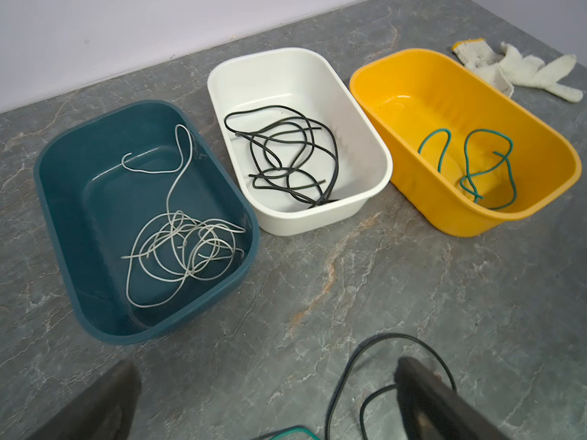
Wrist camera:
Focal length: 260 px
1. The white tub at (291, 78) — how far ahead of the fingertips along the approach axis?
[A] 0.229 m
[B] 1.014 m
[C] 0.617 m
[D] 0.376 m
[D]
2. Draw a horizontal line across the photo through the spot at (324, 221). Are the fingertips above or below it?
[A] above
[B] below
[B]
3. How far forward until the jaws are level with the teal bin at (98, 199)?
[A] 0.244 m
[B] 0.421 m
[A]
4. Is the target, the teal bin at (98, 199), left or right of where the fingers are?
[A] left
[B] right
[A]
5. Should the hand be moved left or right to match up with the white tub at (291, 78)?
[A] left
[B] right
[B]
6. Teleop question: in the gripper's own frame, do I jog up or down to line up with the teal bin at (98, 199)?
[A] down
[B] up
[A]
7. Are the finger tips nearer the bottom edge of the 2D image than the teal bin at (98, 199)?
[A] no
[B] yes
[B]
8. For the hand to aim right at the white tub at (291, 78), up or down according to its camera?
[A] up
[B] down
[A]
